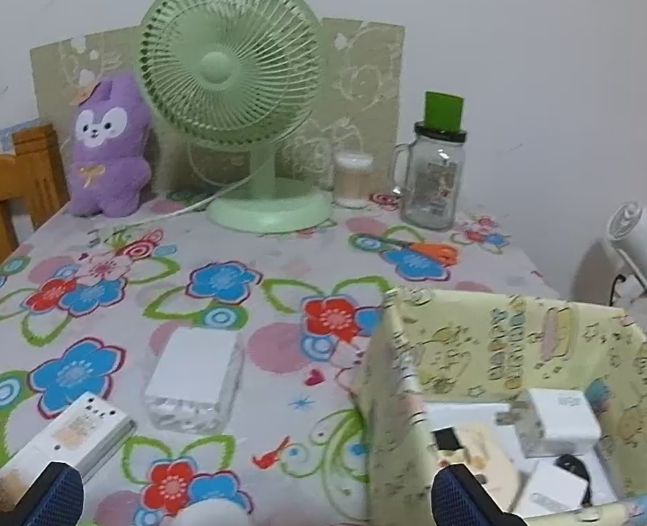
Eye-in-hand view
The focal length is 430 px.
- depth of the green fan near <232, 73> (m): 0.403
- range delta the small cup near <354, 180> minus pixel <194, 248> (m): 0.128
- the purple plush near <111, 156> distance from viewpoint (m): 0.546
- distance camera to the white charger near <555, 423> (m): 0.242
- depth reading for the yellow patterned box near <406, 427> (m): 0.167
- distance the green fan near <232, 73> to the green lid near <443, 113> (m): 0.268
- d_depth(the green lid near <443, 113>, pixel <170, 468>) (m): 0.286
